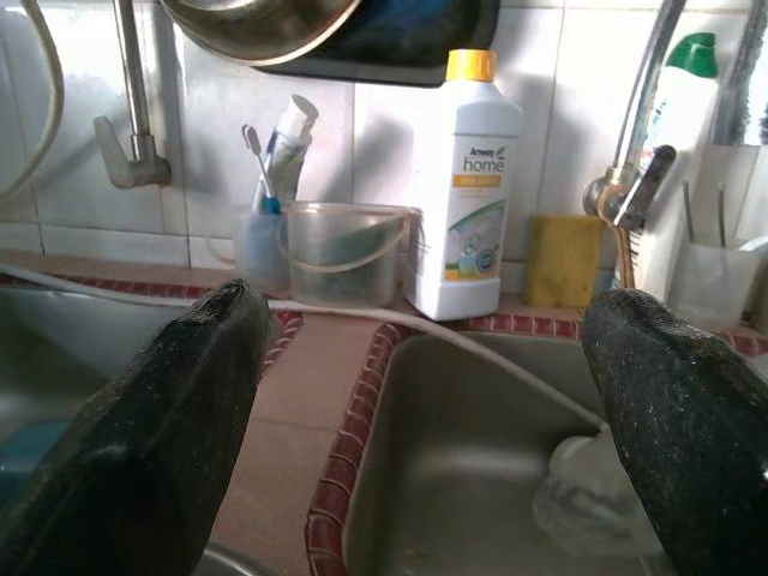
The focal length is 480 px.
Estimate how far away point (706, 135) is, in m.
0.385
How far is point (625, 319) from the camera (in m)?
0.085
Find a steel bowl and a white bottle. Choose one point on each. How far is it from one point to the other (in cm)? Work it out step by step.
Steel bowl: at (255, 33), depth ≈ 41.8 cm
White bottle: at (465, 144), depth ≈ 38.3 cm
Offset across the image ≈ 20.6 cm
Depth offset = 41.8 - 38.3 = 3.5 cm
Distance = sqrt(offset across the image^2 + depth offset^2) = sqrt(20.6^2 + 3.5^2) = 20.9 cm
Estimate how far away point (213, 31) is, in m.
0.426
